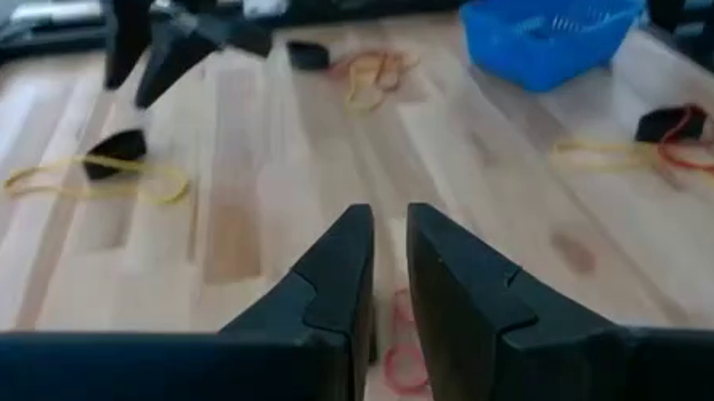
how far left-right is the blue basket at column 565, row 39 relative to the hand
It comes to 18.4 centimetres to the right.
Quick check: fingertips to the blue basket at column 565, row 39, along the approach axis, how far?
About 37.0 centimetres.
